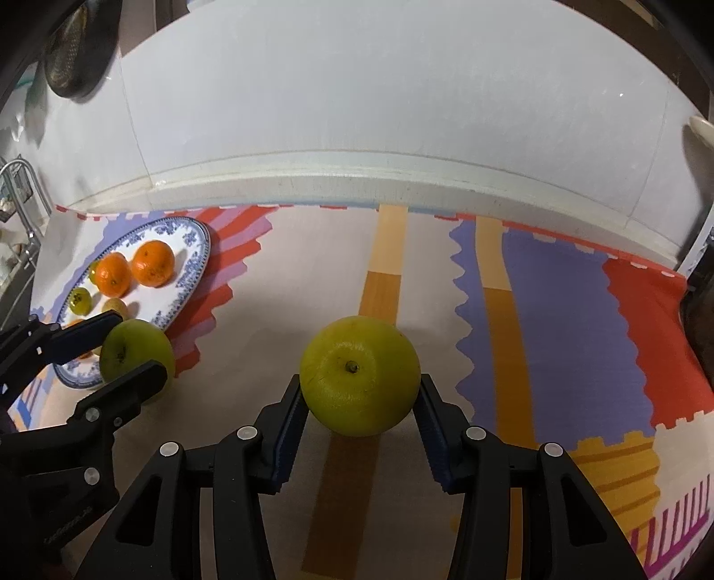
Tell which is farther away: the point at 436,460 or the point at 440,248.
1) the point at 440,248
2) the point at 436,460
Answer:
1)
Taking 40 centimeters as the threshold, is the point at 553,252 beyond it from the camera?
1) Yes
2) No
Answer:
2)
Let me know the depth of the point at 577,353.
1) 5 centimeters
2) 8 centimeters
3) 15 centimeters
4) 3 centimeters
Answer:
3)
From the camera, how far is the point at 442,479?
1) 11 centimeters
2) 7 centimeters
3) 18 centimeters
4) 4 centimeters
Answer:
2)
